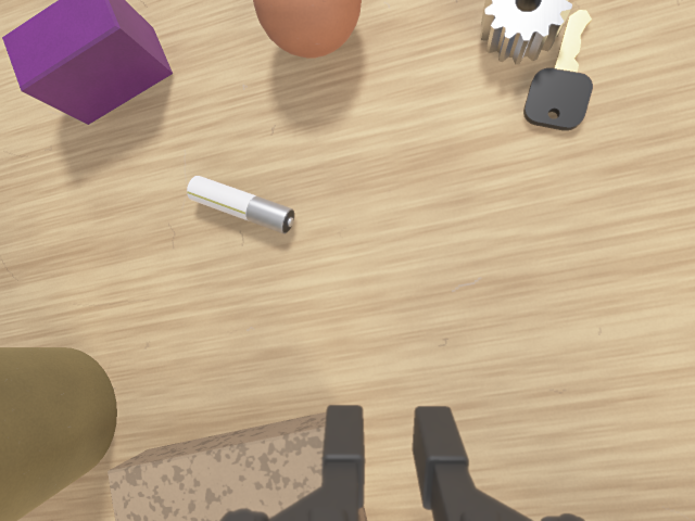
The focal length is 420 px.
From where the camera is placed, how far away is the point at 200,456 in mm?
145

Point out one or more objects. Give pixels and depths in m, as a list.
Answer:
- block (86, 56): 0.160 m
- gear (521, 27): 0.144 m
- battery (241, 204): 0.164 m
- key (561, 84): 0.151 m

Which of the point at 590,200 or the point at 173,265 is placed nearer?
the point at 590,200

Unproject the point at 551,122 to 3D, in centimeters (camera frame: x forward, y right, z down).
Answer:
(15.1, 7.3, -5.0)

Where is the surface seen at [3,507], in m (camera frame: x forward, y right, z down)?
(0.128, -0.104, 0.075)

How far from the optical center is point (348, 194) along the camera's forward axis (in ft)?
0.548

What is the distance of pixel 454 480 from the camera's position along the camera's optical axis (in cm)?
8.4

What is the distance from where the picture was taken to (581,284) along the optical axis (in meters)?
0.148

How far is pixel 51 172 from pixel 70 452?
12.4 centimetres

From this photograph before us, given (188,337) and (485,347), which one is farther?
(188,337)

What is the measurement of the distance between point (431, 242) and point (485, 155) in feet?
0.125

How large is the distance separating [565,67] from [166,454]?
202 millimetres

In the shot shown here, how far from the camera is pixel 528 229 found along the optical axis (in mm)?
153

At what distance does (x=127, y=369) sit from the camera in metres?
0.180

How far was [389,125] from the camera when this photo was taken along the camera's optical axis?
166 mm

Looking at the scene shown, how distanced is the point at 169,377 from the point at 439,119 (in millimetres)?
150

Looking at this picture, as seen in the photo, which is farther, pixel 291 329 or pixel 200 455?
pixel 291 329

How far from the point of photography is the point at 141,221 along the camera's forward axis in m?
0.184
